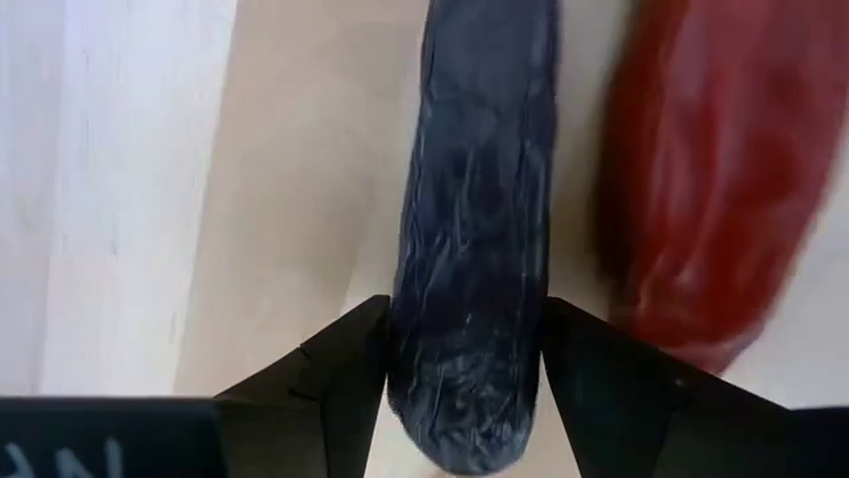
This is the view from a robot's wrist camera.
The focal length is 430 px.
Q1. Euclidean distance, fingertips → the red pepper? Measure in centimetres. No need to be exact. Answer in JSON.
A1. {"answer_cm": 6}

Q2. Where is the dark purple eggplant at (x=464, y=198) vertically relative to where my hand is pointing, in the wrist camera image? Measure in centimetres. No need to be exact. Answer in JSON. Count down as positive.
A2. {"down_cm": -3}

